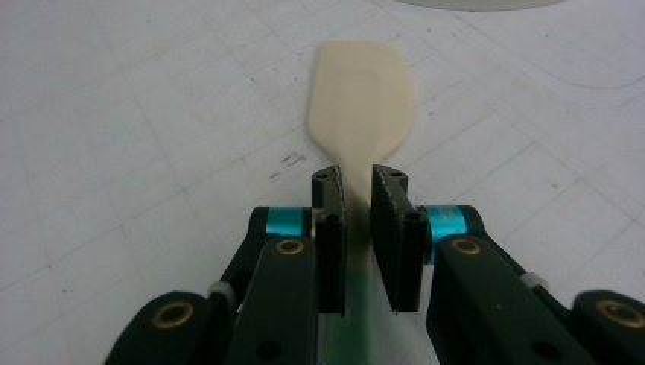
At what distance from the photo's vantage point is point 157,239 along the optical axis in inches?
4.41

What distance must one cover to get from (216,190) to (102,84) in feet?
0.277

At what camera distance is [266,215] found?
79mm

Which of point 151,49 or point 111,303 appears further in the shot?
point 151,49

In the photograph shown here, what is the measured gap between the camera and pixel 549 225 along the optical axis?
108 millimetres

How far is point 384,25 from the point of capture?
16.2 cm

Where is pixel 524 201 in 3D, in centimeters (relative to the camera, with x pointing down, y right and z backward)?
(0.7, 6.9, -11.3)

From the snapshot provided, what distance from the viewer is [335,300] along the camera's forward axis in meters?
0.076

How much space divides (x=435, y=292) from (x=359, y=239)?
3.1 cm

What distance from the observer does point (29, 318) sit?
101 mm

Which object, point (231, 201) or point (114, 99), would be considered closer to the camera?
point (231, 201)

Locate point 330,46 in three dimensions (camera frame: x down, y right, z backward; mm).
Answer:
(-64, 4, -156)

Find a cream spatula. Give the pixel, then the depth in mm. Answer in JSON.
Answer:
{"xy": [364, 98], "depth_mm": 139}

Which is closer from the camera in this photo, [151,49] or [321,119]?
[321,119]

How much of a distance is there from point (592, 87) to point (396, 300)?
0.131 meters

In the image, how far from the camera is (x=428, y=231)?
0.073m

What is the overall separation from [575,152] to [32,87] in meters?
0.232

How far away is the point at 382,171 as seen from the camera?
9.3cm
